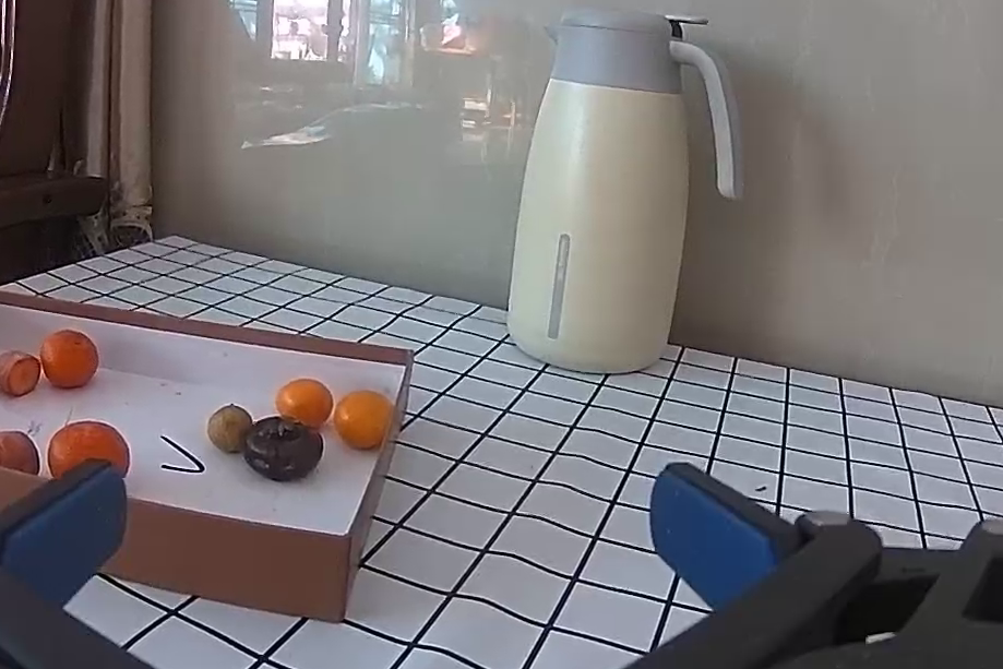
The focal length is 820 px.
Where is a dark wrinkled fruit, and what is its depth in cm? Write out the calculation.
Pixel: (279, 449)
Endpoints: (247, 432), (315, 466)
Apparent span = sqrt((315 - 247)^2 + (466 - 432)^2) = 76 px
Physical span: about 4.3 cm
Depth = focal length * physical span / apparent span = 820 * 4.3 / 76 = 46.4 cm
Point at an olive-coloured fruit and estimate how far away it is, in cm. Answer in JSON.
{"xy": [225, 429], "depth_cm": 46.1}
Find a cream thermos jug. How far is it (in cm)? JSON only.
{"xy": [607, 168], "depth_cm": 58.6}
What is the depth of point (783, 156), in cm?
64.9
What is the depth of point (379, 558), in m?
0.387
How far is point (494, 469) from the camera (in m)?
0.478
